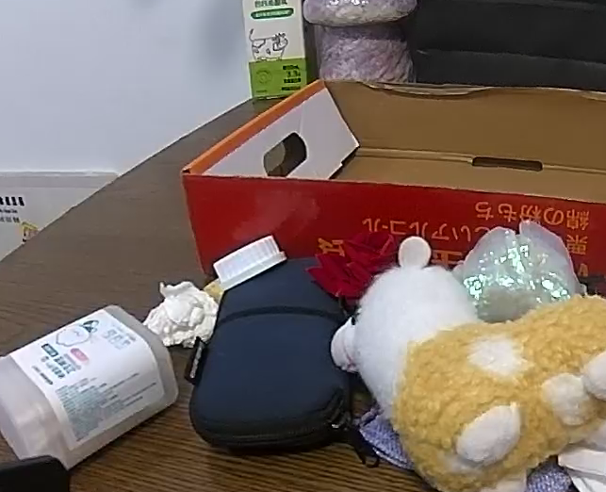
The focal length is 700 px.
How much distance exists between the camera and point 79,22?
1.082 meters

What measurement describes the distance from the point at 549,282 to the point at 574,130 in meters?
0.283

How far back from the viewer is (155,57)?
1.047 meters

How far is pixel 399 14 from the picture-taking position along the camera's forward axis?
0.747 metres

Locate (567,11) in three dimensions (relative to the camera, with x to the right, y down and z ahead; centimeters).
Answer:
(25.4, -24.5, 64.8)

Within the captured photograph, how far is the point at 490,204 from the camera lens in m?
0.354

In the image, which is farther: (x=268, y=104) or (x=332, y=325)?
(x=268, y=104)

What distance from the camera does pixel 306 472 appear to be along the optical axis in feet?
0.951

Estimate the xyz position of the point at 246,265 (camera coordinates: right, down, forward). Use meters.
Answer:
(-0.031, 0.010, 0.388)

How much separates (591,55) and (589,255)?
0.395 metres

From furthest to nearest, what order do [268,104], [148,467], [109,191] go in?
[268,104] → [109,191] → [148,467]

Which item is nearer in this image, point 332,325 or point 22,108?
point 332,325

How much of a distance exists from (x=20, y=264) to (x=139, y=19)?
2.007 feet

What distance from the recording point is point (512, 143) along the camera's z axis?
0.564 metres

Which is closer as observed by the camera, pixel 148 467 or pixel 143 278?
pixel 148 467

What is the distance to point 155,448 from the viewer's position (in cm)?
31.8

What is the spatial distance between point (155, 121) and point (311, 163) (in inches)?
24.02

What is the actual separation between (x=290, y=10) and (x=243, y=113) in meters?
0.135

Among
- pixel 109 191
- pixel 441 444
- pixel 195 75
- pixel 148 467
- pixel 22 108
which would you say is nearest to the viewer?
pixel 441 444

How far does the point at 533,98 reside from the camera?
53.8 centimetres

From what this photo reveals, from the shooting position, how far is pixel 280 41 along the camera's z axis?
2.727 ft

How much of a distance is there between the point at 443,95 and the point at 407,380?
37.7cm

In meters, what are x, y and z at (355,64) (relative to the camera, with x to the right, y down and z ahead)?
(0.054, -0.208, 0.787)
